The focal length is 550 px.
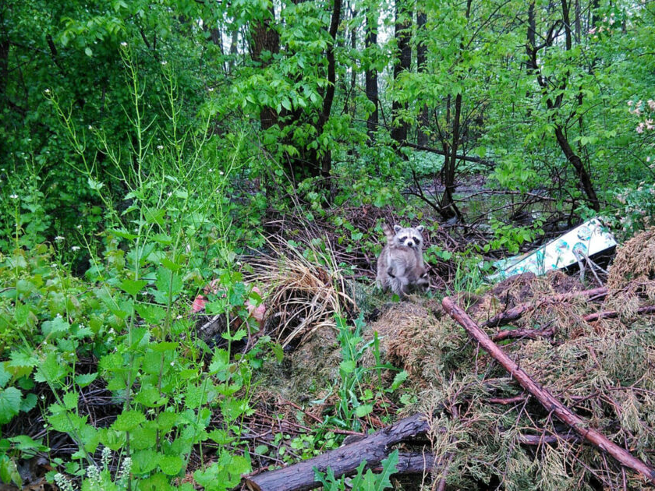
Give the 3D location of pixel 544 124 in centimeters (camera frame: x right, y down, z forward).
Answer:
(250, -140, 609)

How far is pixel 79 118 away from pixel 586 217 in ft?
19.0

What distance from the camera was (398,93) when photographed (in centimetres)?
636

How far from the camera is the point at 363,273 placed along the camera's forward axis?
17.8 feet

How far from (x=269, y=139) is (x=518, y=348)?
4.33 m

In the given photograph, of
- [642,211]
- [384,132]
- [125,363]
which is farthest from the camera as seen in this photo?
[384,132]

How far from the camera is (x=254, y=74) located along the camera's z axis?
622 cm

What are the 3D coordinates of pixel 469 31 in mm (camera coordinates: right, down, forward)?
(1786, -2698, 6749)

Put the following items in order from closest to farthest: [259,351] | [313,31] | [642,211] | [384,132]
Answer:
1. [259,351]
2. [642,211]
3. [313,31]
4. [384,132]

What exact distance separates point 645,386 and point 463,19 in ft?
17.7

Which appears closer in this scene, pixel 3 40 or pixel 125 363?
pixel 125 363

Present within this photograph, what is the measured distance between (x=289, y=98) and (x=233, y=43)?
40.2 feet

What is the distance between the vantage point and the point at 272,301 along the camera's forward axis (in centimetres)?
420

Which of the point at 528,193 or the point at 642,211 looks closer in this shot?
the point at 642,211

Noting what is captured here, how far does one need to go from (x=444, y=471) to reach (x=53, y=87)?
20.4 ft

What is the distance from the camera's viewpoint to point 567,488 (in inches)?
81.4

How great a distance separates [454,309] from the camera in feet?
9.58

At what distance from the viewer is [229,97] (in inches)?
226

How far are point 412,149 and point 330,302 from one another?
495 cm

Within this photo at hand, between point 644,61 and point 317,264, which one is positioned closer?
point 317,264

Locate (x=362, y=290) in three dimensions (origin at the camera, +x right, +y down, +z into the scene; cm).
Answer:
(30, 38, 466)

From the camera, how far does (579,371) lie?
8.13 ft

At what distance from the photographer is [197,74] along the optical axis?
7.74 metres
